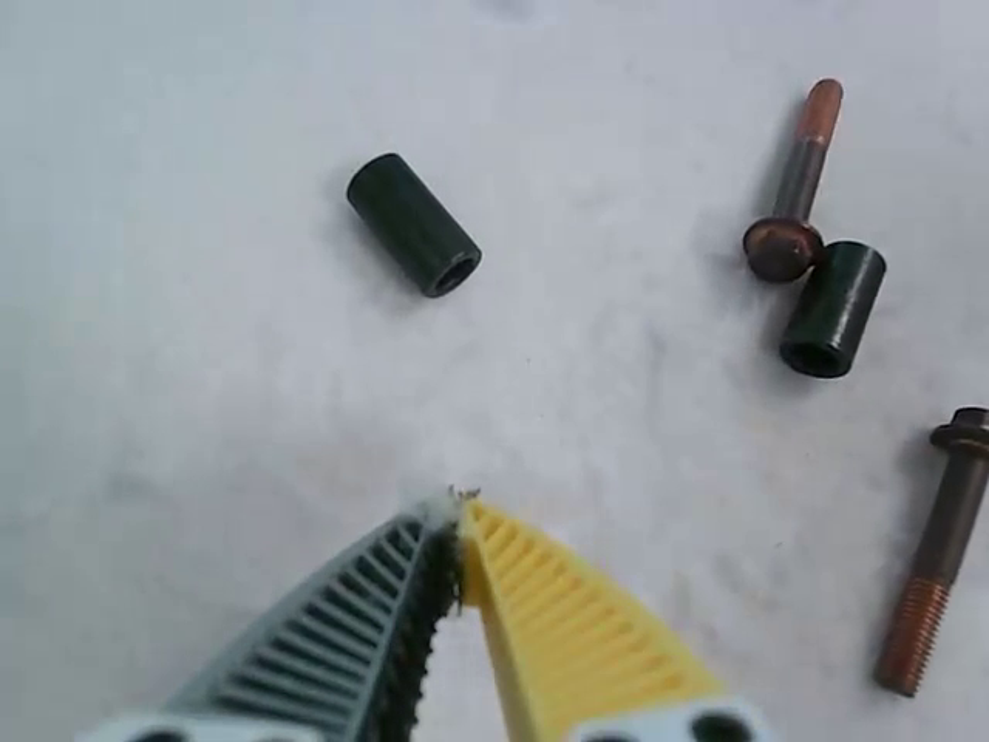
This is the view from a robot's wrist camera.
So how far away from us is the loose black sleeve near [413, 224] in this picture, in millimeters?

175

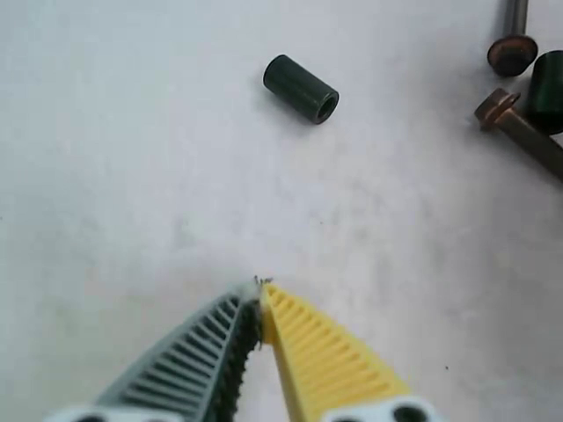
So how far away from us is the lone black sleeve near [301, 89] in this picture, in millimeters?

190

